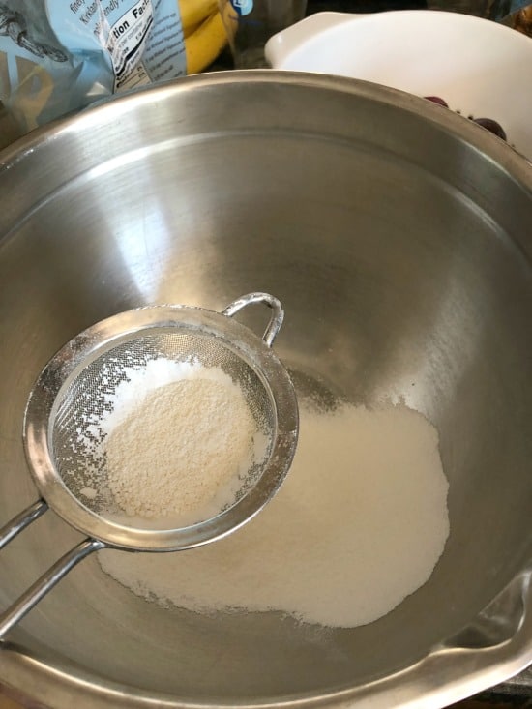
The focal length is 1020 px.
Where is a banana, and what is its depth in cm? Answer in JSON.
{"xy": [205, 44], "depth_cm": 114.3}
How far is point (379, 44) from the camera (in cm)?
113.2
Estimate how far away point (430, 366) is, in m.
1.021
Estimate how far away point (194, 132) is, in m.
1.018
